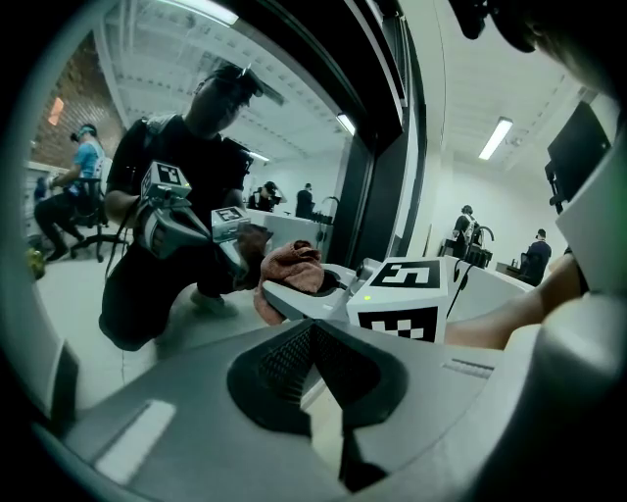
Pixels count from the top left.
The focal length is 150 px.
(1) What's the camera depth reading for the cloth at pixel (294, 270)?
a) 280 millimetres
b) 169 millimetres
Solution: b
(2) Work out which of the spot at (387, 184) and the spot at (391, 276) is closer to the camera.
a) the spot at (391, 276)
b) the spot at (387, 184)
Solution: a
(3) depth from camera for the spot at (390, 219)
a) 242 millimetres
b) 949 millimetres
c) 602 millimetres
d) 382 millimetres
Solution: d
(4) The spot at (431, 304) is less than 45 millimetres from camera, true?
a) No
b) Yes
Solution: a
